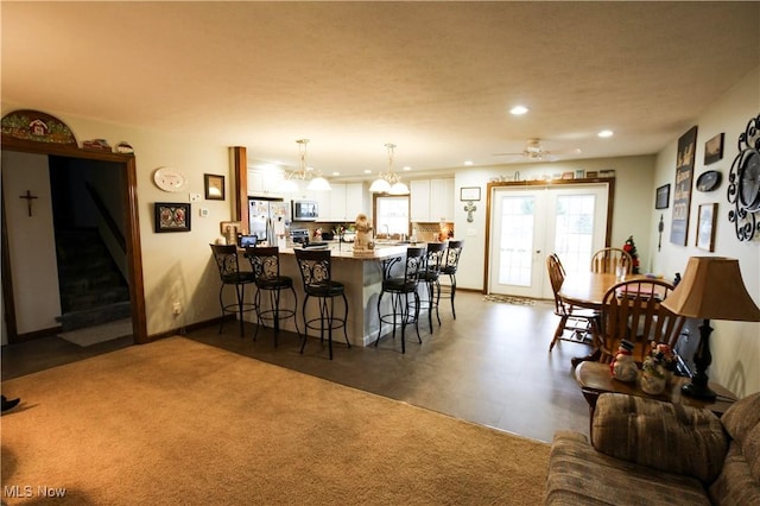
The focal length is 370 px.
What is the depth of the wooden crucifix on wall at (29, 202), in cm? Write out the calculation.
Opposite edges: (21, 194), (32, 216)
Physical size: about 29.3 cm
Size in the image = sqrt((32 - 21)^2 + (216 - 194)^2) = 25 px
Depth = focal length * physical size / size in the image = 370 * 29.3 / 25 = 433.6 cm
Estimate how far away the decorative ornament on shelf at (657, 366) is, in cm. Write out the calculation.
Opposite edges: (662, 343), (653, 395)
Physical size: about 26.2 cm
Size in the image = sqrt((662 - 653)^2 + (395 - 343)^2) = 53 px
Depth = focal length * physical size / size in the image = 370 * 26.2 / 53 = 182.9 cm
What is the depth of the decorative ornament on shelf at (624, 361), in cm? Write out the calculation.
Opposite edges: (621, 339), (628, 383)
Physical size: about 22.8 cm
Size in the image = sqrt((628 - 621)^2 + (383 - 339)^2) = 45 px
Depth = focal length * physical size / size in the image = 370 * 22.8 / 45 = 187.5 cm
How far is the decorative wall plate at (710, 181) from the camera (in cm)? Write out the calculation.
Opposite edges: (696, 181), (722, 181)
Physical size: about 20.1 cm
Size in the image = 722 - 696 = 26 px
Depth = focal length * physical size / size in the image = 370 * 20.1 / 26 = 286.0 cm
